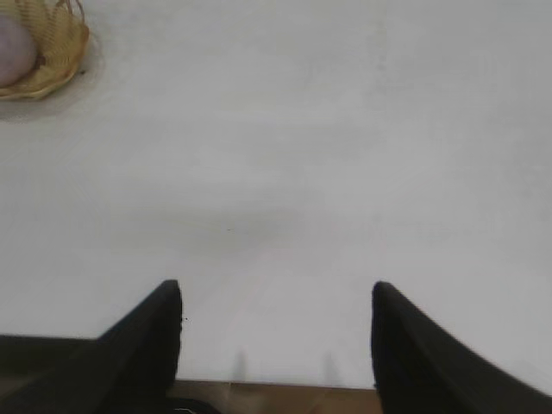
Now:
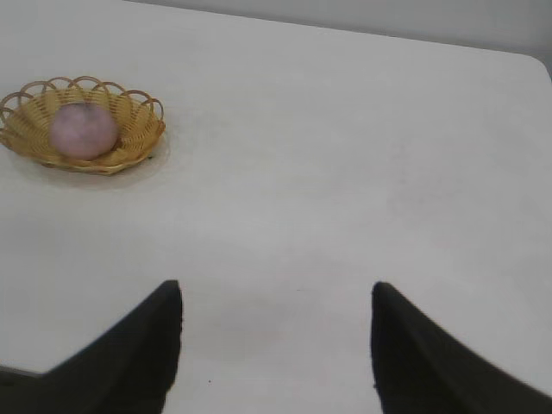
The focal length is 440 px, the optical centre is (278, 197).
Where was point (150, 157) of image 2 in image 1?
[82, 71]
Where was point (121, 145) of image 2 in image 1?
[44, 61]
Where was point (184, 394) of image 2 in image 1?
hidden
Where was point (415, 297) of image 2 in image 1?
[399, 203]
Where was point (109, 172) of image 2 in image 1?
[36, 98]
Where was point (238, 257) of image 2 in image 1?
[201, 182]
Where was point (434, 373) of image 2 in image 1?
on the gripper
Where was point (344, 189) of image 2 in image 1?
[315, 84]
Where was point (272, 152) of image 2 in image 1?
[226, 47]
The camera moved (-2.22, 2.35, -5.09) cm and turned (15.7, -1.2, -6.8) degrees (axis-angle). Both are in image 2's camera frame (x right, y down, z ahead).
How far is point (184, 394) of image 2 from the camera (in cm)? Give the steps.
Same point in image 1: hidden, so can't triangulate
Depth by eye: about 31.7 cm
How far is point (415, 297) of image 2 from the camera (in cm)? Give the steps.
Same point in image 1: (399, 203)
Lens distortion: small
Without the rotation = (399, 203) rotated by (-15.7, 1.2, 6.8) degrees = (406, 343)
Parallax in y = 343 - 297 = 46 px
Pixels from centre = 343 - 197 = 146 px
Depth = (focal length * move down - pixels from centre * move ahead) / parallax = (440 * 2.35 - 146 * (-5.09)) / 46 = (1034 - (-743.14)) / 46 = 1777.14 / 46 = 38.6 cm
